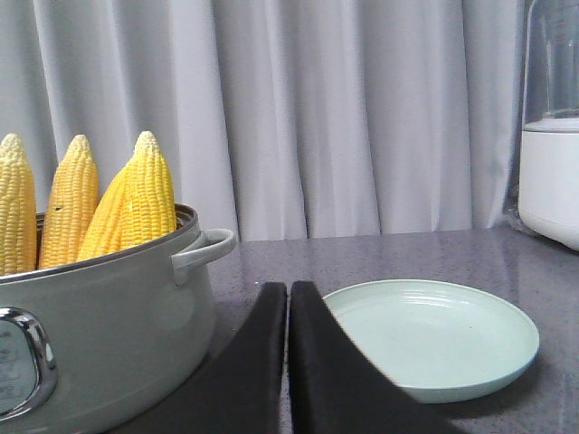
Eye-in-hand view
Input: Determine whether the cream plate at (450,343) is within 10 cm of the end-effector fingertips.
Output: nope
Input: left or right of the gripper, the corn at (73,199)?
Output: left
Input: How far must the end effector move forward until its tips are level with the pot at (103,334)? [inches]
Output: 5.7 in
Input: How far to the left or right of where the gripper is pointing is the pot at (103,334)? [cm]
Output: left 12.0 cm
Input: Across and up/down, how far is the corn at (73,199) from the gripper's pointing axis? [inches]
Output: left 8.2 in, down 3.4 in
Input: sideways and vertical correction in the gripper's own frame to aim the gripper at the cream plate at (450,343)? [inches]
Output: right 5.7 in, down 7.4 in
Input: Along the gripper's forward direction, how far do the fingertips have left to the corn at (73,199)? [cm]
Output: 31.6 cm
